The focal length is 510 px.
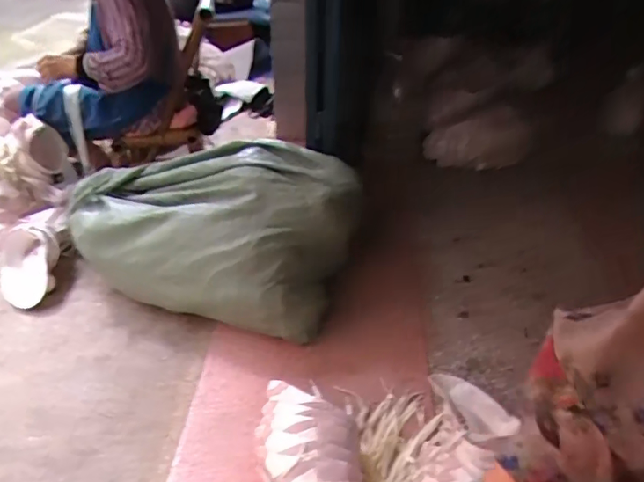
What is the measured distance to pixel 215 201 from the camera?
116.6 cm

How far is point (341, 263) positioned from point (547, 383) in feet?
3.153

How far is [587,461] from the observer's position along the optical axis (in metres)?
0.315

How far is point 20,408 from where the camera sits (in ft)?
3.580

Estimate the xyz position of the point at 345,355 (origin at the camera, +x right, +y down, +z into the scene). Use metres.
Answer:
(0.054, 0.264, 1.163)

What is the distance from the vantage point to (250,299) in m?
1.135

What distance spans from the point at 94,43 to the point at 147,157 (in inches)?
15.84

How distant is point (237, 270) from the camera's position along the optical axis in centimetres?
111.7

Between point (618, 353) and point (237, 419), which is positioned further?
point (237, 419)

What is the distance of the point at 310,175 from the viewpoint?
1.210 m

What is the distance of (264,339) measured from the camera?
1.192 meters

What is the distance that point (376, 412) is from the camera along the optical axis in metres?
1.040

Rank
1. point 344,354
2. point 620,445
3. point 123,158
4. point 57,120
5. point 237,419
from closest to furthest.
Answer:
1. point 620,445
2. point 237,419
3. point 344,354
4. point 57,120
5. point 123,158

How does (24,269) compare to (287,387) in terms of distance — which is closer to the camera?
(287,387)

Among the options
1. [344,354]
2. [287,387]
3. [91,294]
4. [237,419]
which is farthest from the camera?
[91,294]

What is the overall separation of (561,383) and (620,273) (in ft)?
4.636

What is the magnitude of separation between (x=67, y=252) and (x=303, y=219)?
2.598 feet

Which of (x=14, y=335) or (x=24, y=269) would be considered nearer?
(x=14, y=335)

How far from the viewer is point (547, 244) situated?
1615mm

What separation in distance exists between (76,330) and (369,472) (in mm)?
825

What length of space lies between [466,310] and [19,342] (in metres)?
1.130

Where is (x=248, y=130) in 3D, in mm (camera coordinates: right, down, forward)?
(-364, -547, 2509)

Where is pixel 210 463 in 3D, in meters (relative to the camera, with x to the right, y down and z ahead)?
(-0.211, 0.421, 0.960)
